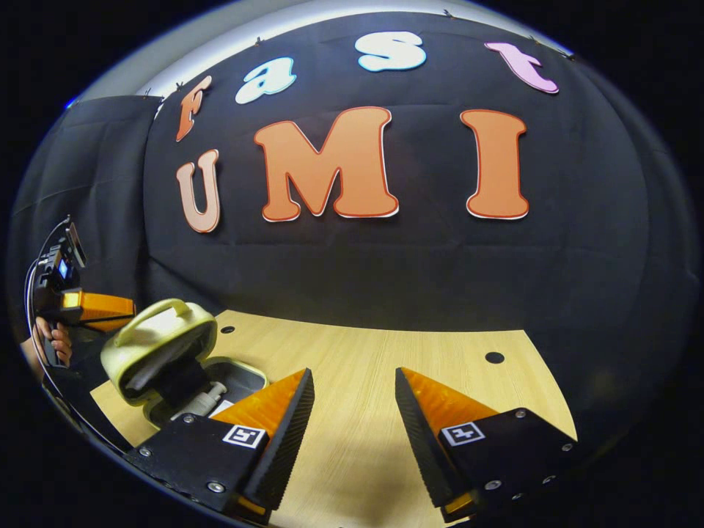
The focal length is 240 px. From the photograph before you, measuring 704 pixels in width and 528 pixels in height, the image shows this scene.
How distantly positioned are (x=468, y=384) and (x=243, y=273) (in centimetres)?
73.1

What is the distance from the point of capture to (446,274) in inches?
20.87

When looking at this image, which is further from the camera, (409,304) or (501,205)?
(409,304)

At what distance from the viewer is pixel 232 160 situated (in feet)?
1.897

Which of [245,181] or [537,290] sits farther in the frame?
[245,181]

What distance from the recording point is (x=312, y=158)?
504 millimetres

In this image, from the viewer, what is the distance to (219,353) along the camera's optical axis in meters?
0.566

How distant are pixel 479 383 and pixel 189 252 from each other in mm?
1039

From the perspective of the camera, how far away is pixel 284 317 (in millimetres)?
746

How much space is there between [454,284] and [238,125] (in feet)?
2.658

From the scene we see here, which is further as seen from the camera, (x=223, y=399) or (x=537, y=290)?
(x=537, y=290)

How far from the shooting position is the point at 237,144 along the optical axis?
55.6cm

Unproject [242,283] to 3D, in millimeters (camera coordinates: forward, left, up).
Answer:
(730, 371, -73)

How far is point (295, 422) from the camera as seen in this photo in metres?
0.087

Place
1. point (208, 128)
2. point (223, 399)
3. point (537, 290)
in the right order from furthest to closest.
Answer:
point (208, 128) → point (537, 290) → point (223, 399)

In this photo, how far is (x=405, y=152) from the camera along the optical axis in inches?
17.18

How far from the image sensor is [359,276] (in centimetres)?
60.0

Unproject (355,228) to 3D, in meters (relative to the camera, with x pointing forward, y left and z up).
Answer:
(0.544, -0.008, 0.095)

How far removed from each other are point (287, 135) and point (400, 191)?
33.7 centimetres

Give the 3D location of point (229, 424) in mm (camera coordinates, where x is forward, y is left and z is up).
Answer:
(66, 52, -76)

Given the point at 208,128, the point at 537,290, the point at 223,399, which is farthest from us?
the point at 208,128

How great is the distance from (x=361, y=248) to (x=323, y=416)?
43.7cm

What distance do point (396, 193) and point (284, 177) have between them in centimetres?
28.4
